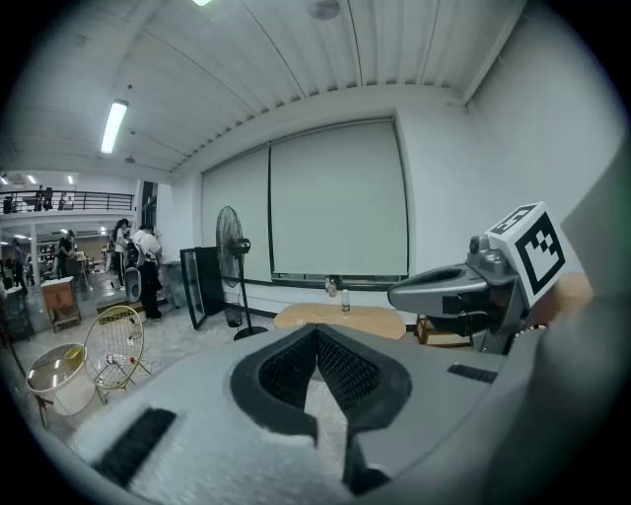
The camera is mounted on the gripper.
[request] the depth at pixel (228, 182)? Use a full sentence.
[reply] Looking through the camera, pixel (228, 182) is about 86.9in away.
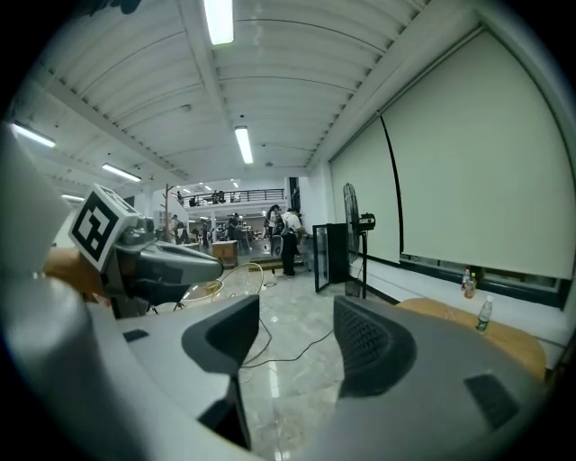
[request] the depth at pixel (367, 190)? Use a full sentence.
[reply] Looking through the camera, pixel (367, 190) is about 76.2in away.
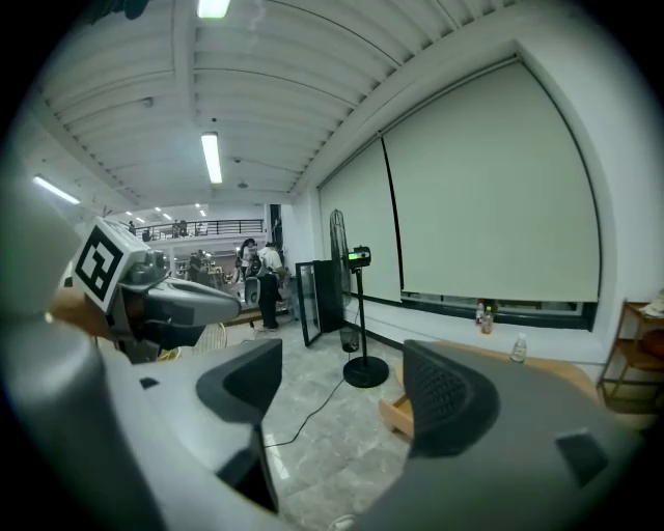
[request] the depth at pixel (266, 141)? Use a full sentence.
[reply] Looking through the camera, pixel (266, 141) is about 72.9in away.
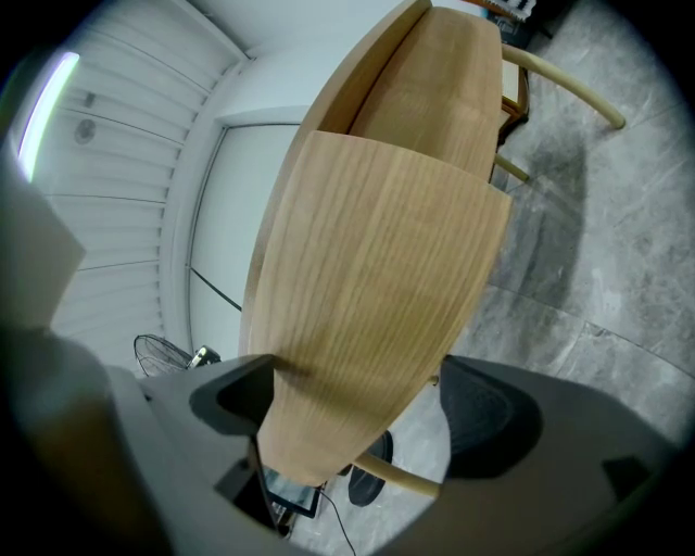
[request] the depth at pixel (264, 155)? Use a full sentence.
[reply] Looking through the camera, pixel (264, 155) is about 44.8in away.
